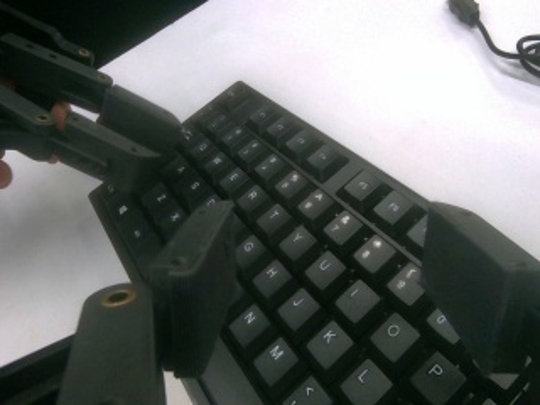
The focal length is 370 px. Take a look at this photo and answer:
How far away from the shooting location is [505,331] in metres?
0.07

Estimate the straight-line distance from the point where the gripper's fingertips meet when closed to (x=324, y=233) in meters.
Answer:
0.05

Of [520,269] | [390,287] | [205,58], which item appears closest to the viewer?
[520,269]

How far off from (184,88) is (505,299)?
0.29 m

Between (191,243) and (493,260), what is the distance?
6.1cm

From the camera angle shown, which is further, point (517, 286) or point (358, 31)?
point (358, 31)

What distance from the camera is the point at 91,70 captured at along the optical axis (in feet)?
0.64

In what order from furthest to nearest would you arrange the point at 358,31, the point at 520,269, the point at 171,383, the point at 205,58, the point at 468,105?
the point at 205,58 → the point at 358,31 → the point at 468,105 → the point at 171,383 → the point at 520,269

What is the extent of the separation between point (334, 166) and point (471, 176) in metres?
0.07

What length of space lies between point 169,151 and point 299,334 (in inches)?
4.99

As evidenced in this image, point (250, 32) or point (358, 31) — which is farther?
point (250, 32)

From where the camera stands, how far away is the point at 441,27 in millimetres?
253

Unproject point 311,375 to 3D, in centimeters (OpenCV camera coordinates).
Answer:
(1.5, 6.2, 13.0)

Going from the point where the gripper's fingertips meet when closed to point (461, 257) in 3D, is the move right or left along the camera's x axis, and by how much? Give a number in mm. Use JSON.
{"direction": "right", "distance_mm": 26}

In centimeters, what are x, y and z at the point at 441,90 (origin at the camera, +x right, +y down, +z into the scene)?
(10.5, -6.9, 21.7)

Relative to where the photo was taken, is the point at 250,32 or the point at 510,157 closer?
the point at 510,157

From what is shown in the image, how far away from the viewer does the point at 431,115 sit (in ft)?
0.68

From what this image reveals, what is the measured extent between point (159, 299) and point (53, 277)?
7.67 inches

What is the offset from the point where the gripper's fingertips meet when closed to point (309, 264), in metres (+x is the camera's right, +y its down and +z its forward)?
(0.000, 0.018, 0.046)

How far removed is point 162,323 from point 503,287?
0.06 metres

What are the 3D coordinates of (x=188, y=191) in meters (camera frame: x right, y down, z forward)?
(-0.045, -0.006, 0.206)

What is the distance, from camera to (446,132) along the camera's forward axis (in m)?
0.20

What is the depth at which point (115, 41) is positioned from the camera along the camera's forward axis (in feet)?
1.34

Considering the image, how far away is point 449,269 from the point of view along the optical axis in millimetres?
85

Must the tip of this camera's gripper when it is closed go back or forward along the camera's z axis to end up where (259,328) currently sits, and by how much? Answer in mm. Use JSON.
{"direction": "forward", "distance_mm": 33}

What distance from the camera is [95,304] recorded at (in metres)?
0.06

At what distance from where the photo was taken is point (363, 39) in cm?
27.2
